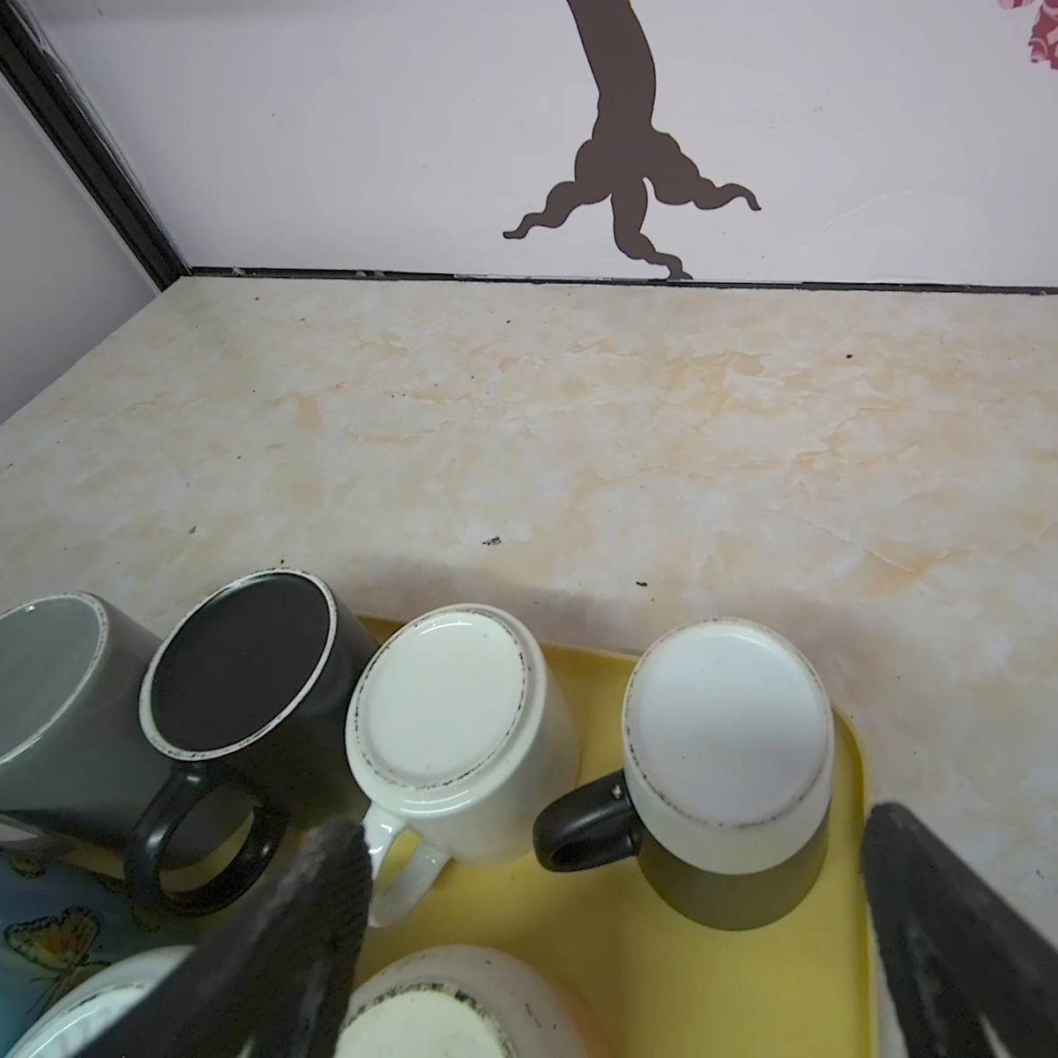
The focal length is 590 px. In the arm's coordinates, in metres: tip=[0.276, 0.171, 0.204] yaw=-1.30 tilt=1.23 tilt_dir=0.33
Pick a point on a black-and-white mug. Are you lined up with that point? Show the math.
Black-and-white mug: at (726, 722)
Spot straight below the gripper: (681, 994)
Gap right in the image ≈ 0.026 m
Gap up in the image ≈ 0.055 m
Image right, in the arm's axes = (cos(yaw), sin(yaw)) = (cos(-1.30), sin(-1.30)) = (0.267, -0.964)
Image up, in the arm's axes = (-sin(yaw), cos(yaw)) = (0.964, 0.267)
Move = gap right * image right + gap up * image up = 0.026 * (0.267, -0.964) + 0.055 * (0.964, 0.267) = (0.060, -0.010) m
Goal = tip + move = (0.276, 0.171) + (0.060, -0.010) = (0.336, 0.161) m
Length of the move = sqrt(0.060^2 + (-0.010)^2) = 0.061 m
Lined up (within 0.02 m)? 0.061 >= 0.02, so no
